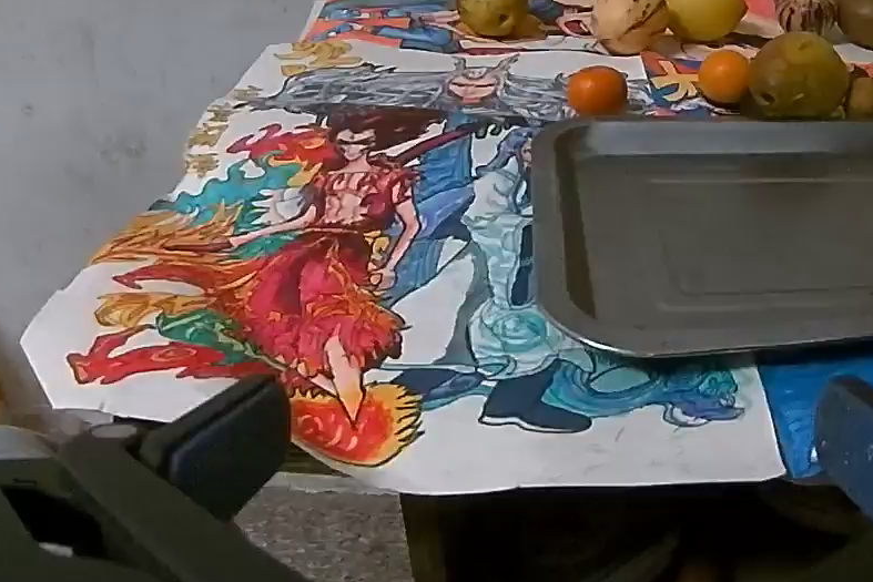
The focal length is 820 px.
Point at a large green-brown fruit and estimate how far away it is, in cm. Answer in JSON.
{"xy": [794, 77], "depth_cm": 42.7}
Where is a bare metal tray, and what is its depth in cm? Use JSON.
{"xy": [683, 236], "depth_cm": 35.3}
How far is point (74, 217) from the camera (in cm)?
78.0
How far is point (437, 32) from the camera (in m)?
0.59
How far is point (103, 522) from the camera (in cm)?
7.1
